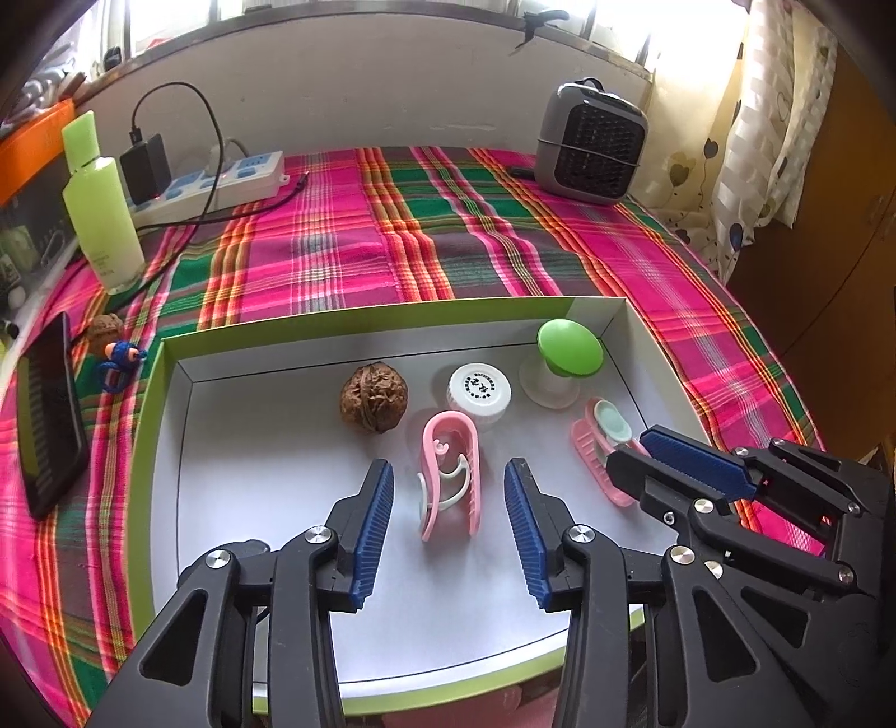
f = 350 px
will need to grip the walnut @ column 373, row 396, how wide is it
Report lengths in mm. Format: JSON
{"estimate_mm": 27}

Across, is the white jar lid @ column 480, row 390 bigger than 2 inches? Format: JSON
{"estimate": false}

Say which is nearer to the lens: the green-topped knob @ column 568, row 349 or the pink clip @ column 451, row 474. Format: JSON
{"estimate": "pink clip"}

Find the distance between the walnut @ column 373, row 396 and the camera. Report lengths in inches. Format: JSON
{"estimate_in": 5.1}

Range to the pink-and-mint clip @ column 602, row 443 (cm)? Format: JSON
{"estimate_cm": 13.8}

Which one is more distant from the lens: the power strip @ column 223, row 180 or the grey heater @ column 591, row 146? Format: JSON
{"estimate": "grey heater"}

